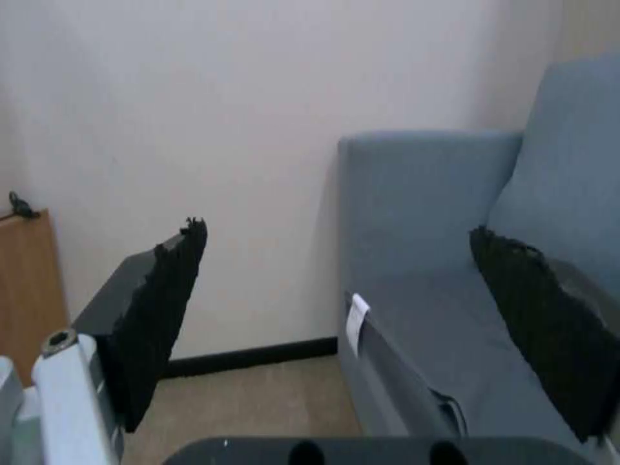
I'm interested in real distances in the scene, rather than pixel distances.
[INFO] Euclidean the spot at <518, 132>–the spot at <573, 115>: 19 centimeters
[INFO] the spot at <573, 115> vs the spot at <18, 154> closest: the spot at <573, 115>
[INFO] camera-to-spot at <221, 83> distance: 91 centimeters
